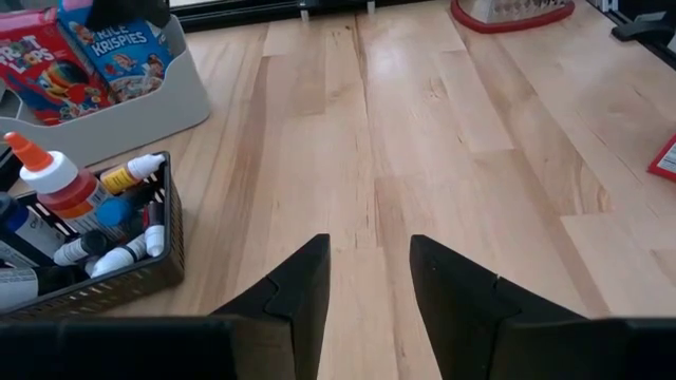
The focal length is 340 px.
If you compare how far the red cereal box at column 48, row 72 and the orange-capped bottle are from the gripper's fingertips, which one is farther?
the red cereal box
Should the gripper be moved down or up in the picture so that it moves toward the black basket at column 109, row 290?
down
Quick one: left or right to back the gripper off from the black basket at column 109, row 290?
right
